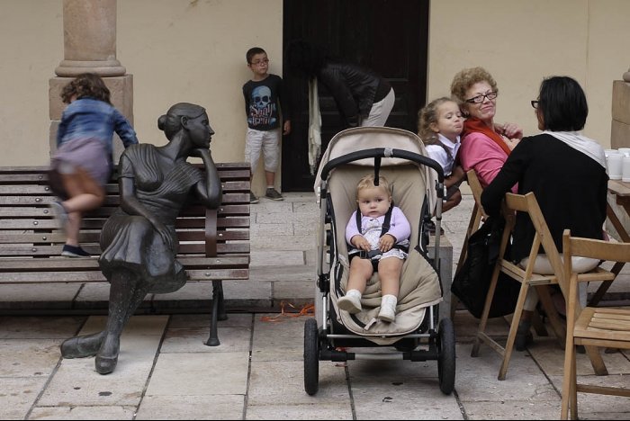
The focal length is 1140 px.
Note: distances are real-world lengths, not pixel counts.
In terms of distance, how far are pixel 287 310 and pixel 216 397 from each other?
1709 mm

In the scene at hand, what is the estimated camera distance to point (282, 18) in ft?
36.4

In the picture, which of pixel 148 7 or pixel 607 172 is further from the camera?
pixel 148 7

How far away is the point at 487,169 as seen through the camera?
6.80m

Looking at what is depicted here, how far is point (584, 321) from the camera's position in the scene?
17.9 ft

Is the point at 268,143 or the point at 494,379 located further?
the point at 268,143

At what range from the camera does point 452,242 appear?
945 cm

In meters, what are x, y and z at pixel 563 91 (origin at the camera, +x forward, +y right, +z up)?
(6.27, 1.37, 0.66)

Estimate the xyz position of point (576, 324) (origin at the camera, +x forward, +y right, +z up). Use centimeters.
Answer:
(540, 124, -54)

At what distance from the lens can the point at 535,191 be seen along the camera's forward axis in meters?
6.30

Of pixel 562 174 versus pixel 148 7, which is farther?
pixel 148 7

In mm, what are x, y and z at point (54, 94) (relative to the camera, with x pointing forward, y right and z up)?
(8344, -1909, 847)

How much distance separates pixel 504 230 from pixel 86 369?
2.50 meters

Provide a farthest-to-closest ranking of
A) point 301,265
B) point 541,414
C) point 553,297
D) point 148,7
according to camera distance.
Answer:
1. point 148,7
2. point 301,265
3. point 553,297
4. point 541,414

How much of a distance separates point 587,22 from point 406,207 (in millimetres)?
5579

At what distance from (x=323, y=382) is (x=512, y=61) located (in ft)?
19.7

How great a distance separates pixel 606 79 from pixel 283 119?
10.7 ft

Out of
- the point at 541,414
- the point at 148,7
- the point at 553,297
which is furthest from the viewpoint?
the point at 148,7

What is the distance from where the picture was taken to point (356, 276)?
6023 mm

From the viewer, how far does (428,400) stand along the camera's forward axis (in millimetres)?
5906

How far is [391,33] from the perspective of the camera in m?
11.4

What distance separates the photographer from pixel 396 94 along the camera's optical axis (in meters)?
11.5

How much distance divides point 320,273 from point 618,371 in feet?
5.80
